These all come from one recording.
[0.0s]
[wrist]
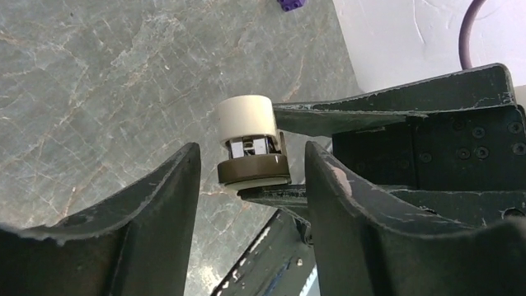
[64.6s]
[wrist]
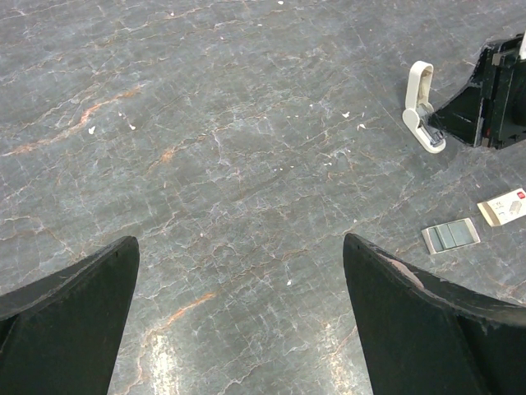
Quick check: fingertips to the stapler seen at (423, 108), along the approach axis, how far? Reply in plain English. About 285 mm, forward only.
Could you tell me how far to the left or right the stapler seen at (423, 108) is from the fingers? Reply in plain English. Something like 228 mm to the right.
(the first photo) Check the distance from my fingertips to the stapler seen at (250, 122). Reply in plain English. The stapler seen at (250, 122) is 11 mm away.
